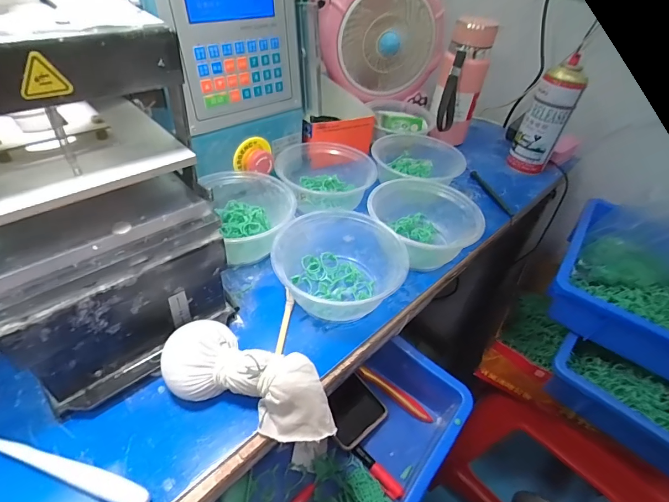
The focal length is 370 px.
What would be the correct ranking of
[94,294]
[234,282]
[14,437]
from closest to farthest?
1. [94,294]
2. [14,437]
3. [234,282]

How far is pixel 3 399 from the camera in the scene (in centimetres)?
30.4

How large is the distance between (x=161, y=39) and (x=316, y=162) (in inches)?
14.87

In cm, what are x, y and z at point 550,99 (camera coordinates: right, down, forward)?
(33.0, -23.1, 57.0)

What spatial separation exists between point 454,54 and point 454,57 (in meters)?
0.011

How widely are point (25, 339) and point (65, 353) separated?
0.126ft

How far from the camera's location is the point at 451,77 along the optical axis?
609 millimetres

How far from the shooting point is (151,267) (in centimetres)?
27.8

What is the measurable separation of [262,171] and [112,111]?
21.9 cm

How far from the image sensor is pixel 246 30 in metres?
0.417

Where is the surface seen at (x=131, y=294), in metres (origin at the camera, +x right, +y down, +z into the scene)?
(-0.150, 0.032, 0.277)

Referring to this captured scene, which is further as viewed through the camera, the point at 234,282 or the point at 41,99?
the point at 234,282

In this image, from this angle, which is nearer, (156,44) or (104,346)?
(156,44)

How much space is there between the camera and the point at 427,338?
1.329 metres

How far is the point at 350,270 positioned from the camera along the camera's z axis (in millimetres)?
421

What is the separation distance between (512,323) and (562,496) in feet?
1.685

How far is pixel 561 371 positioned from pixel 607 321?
0.088 metres

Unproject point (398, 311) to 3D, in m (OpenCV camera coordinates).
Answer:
(0.070, 0.066, 0.408)

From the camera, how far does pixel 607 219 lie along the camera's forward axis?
0.589 metres

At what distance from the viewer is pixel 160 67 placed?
215mm

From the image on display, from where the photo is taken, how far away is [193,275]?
0.314 meters

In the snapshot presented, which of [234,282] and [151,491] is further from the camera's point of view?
[234,282]

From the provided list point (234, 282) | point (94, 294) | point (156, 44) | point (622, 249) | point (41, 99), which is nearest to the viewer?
point (41, 99)
